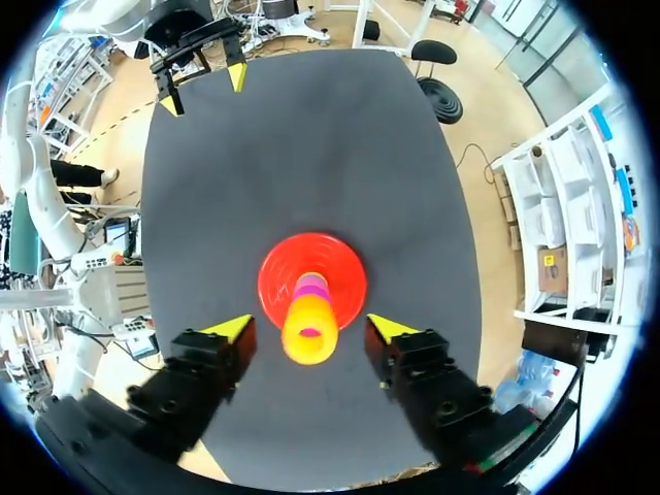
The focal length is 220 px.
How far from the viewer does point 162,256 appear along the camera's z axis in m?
0.354

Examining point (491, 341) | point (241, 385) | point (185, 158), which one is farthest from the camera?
point (491, 341)

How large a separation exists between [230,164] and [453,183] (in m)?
0.430

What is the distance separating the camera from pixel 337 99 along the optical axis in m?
0.379

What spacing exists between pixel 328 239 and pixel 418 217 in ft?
0.547

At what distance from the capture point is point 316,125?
1.225 ft

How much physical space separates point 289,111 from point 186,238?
1.039 feet

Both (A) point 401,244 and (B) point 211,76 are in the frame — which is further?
(B) point 211,76

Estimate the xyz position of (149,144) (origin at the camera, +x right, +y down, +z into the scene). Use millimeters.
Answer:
(-415, -237, 378)

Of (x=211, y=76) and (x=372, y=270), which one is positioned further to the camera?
(x=211, y=76)

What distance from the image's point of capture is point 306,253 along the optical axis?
332 millimetres

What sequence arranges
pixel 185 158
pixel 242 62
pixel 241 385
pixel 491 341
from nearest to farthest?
pixel 242 62
pixel 241 385
pixel 185 158
pixel 491 341

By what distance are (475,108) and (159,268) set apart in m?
2.068

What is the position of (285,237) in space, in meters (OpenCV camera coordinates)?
(-0.053, -0.005, 0.355)

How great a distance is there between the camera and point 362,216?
0.357 m

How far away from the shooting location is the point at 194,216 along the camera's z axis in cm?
36.1

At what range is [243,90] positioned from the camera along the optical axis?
1.264ft

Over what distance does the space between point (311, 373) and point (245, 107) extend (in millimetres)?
535

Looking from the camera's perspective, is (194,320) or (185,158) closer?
(194,320)

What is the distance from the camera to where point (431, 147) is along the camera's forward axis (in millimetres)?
366

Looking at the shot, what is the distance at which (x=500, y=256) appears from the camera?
1.037 metres

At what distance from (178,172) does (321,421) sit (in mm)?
576

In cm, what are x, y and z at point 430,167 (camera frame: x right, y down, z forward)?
(21.6, -14.1, 36.2)
